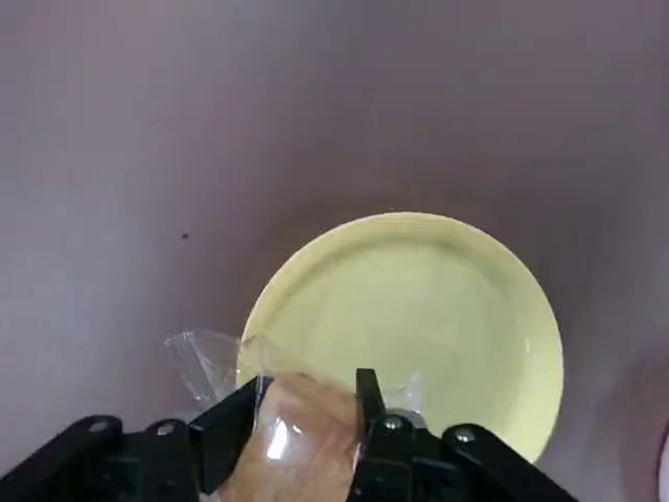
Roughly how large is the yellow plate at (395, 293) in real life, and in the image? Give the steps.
Real size ≈ 17.2 cm
Opposite edges: (297, 252), (562, 384)
Size in pixels = √((562 − 297)² + (384 − 252)²) = 296 px
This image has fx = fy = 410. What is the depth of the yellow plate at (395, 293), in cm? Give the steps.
Depth = focal length × real size / size in pixels = 410 × 17.2 / 296 = 23.8 cm
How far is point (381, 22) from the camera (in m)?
0.23
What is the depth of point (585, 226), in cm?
24.9
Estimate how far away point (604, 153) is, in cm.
24.8
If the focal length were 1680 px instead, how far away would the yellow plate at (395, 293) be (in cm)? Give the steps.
Depth = focal length × real size / size in pixels = 1680 × 17.2 / 296 = 97.6 cm
